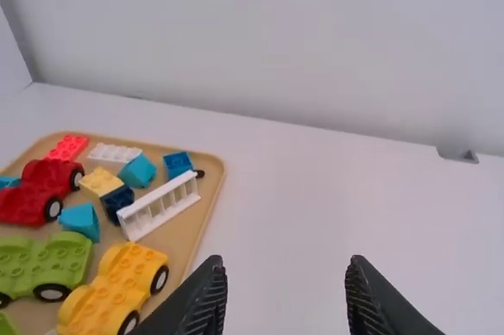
How much should the hand move up or down, in its own frame, to line up with the yellow wheeled block at (x=112, y=294)?
A) down 175 millimetres
B) up 175 millimetres
A

How distant is the green wheeled block at (x=53, y=263) from the gripper fingertips?
A) 586 millimetres
B) 321 millimetres
C) 176 millimetres
B

On which side, left or right, of the fingers is the wooden tray at (x=185, y=230)?
A) right
B) left
B

Forward distance along the gripper's pointing direction, fingertips to the yellow wheeled block at (x=112, y=294)?
A) 144 millimetres
B) 86 millimetres
A

how far left or right do the fingers have to go to be in line with the yellow wheeled block at (x=112, y=294)
A) right 155 millimetres
B) left 155 millimetres
B

Teleop check — nudging the hand 500 millimetres forward, would it still be short of the wooden tray at (x=185, y=230)?
A) Yes
B) No
B

